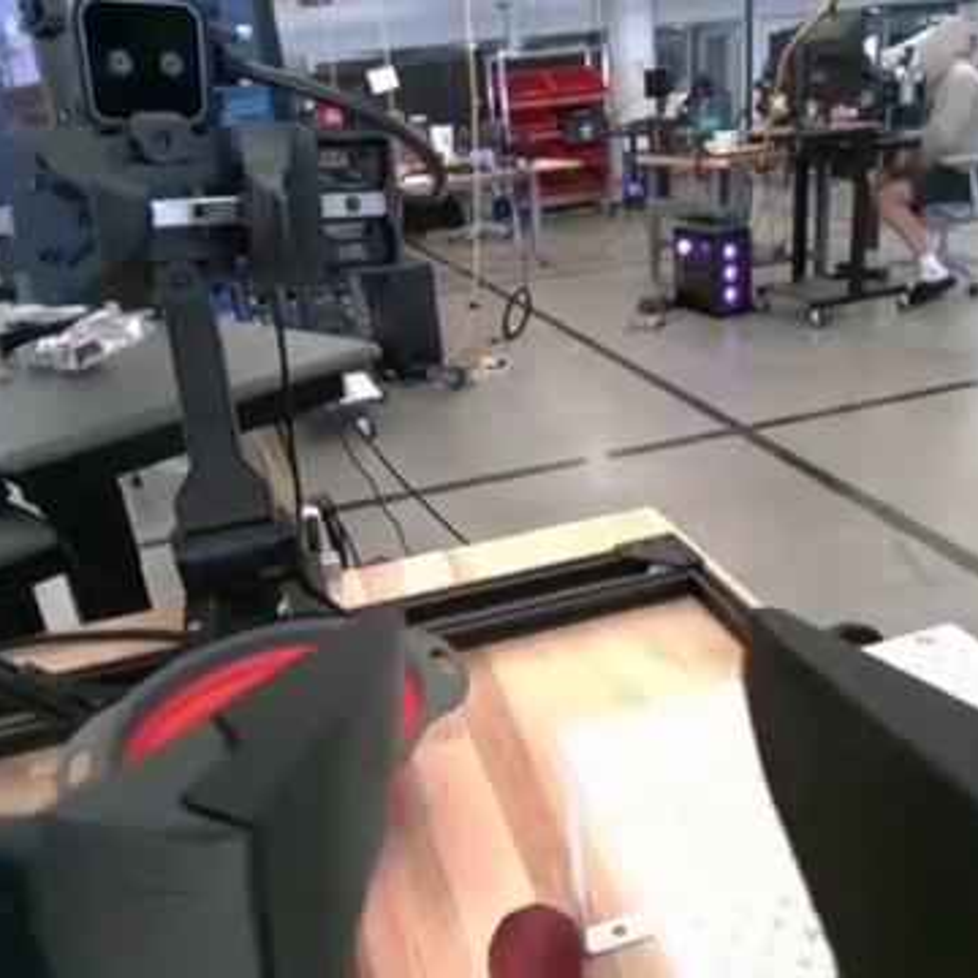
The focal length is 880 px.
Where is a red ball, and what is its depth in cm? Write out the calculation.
Position in the image: (536, 938)
Edge pixels: (493, 941), (580, 941)
Size in pixels = 580 − 493 = 87 px
True size ≈ 4.2 cm
Distance from the camera = focal length × true size / size in pixels = 880 × 4.2 / 87 = 42.5 cm
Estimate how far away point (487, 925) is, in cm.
48.0
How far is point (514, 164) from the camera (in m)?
5.496
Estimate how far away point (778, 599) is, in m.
2.312
